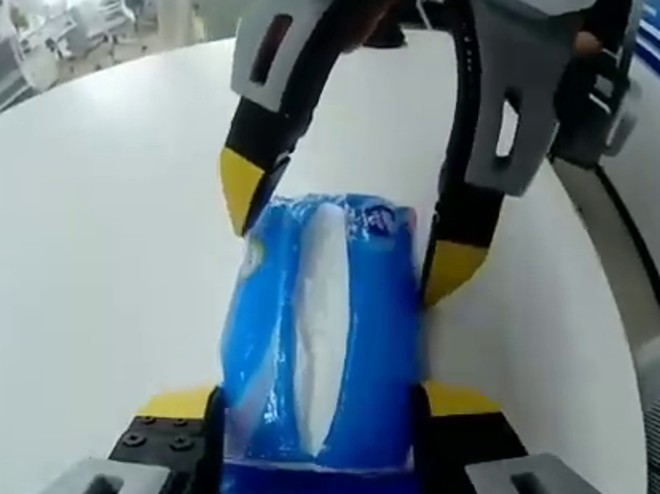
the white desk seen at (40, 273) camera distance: 210mm
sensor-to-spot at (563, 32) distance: 62mm
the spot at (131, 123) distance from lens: 329mm
